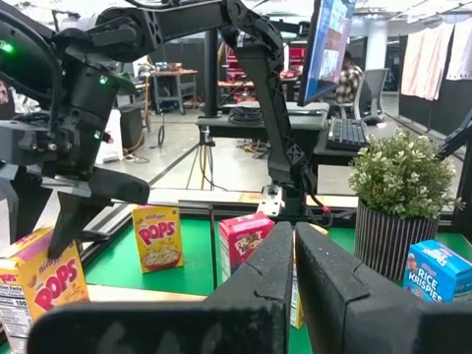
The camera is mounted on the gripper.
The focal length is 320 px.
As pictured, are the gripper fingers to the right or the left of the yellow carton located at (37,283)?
right
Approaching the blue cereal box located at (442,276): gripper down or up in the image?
down
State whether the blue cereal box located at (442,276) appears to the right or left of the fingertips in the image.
right
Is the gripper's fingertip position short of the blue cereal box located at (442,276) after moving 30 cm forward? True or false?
false
